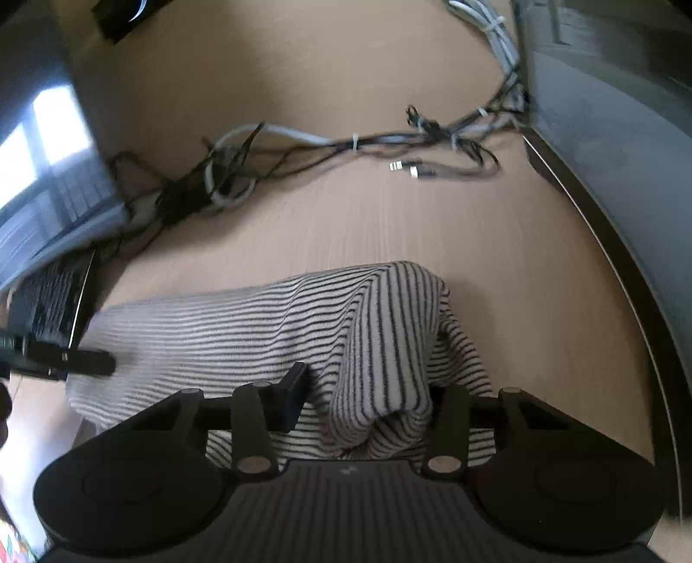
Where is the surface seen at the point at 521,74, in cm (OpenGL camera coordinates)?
(17.4, 22.7, -24.0)

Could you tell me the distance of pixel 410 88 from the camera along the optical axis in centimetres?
31.8

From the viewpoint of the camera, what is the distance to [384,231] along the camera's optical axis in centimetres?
26.0

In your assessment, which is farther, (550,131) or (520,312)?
(550,131)

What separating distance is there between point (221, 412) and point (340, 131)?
1.220ft

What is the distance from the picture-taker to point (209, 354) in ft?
0.478

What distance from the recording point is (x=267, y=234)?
0.994 ft

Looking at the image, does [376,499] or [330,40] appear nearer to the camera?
[376,499]

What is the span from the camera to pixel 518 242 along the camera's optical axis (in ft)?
0.705

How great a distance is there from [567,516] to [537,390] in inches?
4.97

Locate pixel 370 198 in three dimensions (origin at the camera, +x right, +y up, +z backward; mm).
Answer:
(18, 94, -299)

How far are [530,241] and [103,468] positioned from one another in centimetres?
26.0

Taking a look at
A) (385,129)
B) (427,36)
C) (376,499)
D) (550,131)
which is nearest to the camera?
(376,499)

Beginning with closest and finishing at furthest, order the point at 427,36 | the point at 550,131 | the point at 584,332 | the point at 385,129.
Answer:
the point at 584,332, the point at 550,131, the point at 427,36, the point at 385,129

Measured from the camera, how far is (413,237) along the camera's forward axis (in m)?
0.246

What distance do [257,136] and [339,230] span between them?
188 mm

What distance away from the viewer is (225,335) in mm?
149

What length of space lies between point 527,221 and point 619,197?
8.3 cm

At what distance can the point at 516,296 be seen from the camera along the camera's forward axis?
18.6 centimetres

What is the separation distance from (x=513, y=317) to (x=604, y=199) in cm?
12.4

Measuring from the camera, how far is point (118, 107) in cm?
32.2

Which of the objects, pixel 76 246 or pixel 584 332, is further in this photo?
pixel 76 246

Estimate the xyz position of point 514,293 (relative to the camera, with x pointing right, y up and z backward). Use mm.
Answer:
(103, 2, -188)
